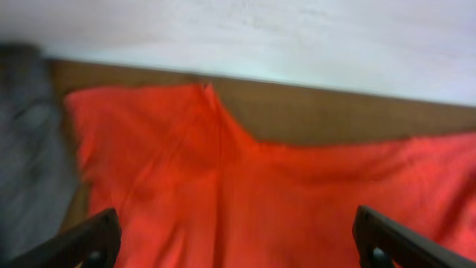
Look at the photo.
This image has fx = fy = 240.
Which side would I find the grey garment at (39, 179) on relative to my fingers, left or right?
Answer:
left
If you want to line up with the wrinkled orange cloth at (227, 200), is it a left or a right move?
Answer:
left
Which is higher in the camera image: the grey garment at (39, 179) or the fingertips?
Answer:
the grey garment at (39, 179)
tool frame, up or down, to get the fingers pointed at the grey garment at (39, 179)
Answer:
down
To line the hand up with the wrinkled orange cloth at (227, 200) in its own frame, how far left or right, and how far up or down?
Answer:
left: 1.4cm, down: 13.7cm
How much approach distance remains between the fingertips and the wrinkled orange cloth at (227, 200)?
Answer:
16.7cm
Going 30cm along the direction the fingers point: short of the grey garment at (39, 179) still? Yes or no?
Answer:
no
